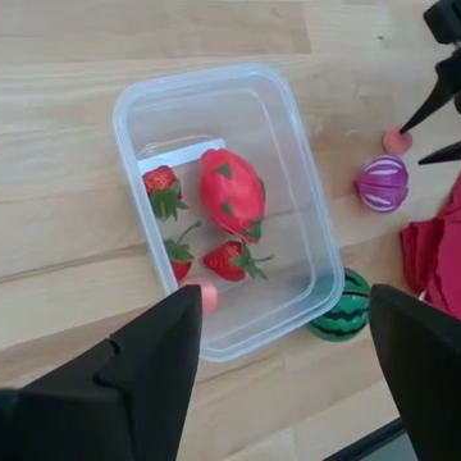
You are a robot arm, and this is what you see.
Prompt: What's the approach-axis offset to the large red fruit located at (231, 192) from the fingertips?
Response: Roughly 19.5 centimetres.

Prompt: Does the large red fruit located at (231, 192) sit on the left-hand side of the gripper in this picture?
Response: Yes.

